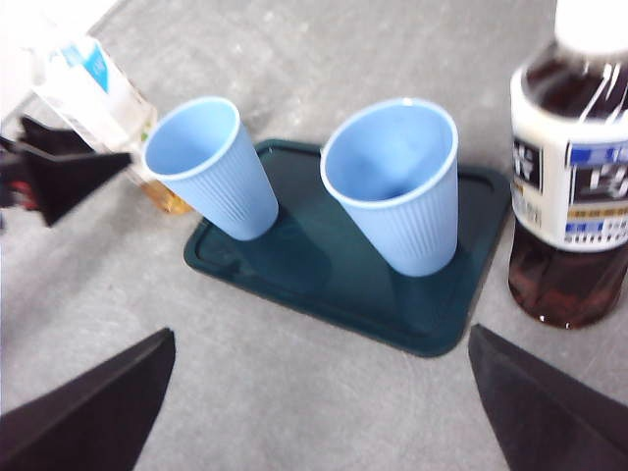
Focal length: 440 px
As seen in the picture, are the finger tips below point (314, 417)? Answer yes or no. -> No.
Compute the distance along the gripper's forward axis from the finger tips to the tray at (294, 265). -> 24.0 cm.
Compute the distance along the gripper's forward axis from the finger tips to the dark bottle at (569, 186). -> 6.3 cm.
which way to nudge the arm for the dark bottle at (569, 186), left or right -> Right.
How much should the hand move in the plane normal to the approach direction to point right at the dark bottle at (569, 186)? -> 9.5 cm right and 2.7 cm up.
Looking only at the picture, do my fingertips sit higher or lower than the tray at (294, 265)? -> Lower.
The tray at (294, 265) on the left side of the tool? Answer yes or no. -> Yes.
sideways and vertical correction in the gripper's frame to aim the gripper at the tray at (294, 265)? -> 2.4 cm left and 9.0 cm down.
